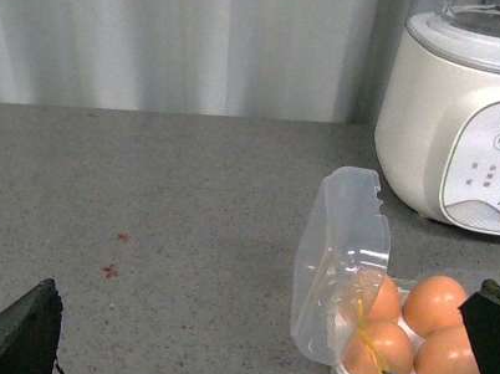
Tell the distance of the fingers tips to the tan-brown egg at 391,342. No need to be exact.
0.22 meters
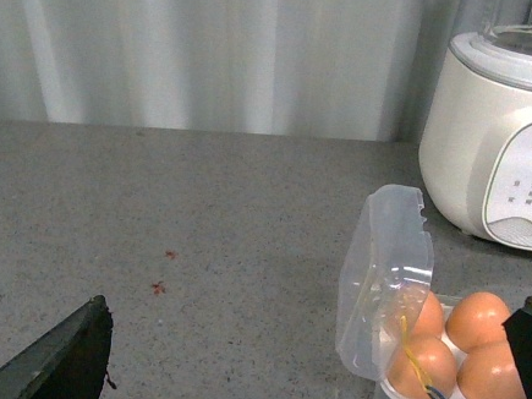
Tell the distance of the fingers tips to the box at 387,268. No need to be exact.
0.16 meters
